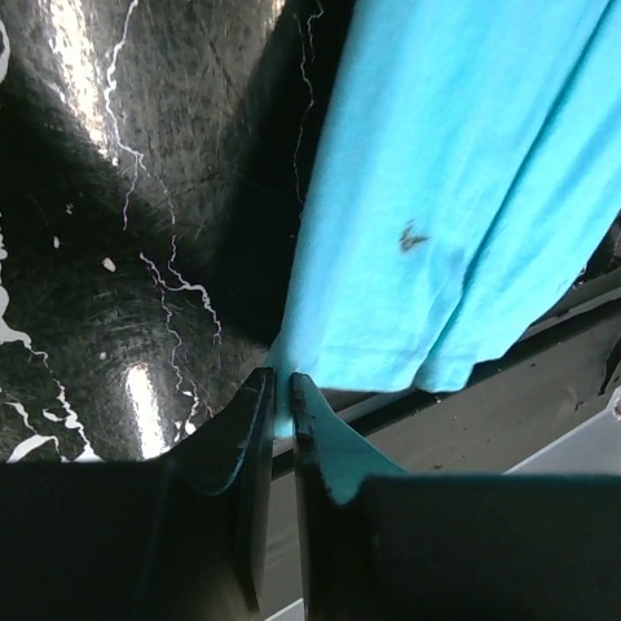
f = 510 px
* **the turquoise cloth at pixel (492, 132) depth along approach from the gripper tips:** 8 centimetres.
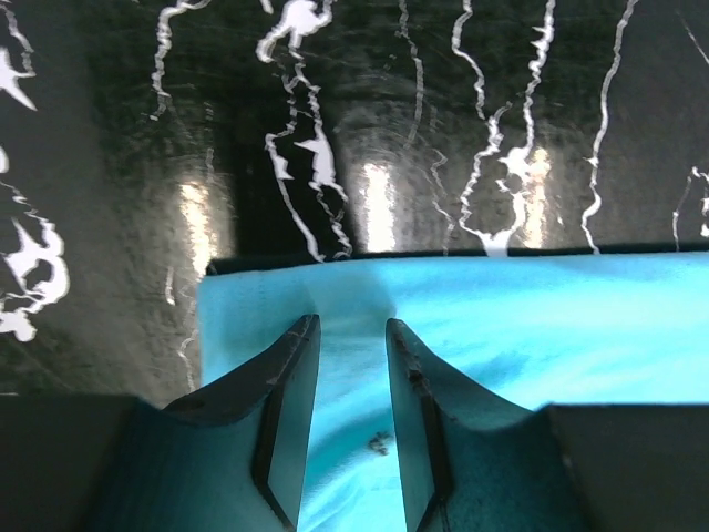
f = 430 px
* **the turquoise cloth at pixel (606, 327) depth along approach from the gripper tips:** 1 centimetre.
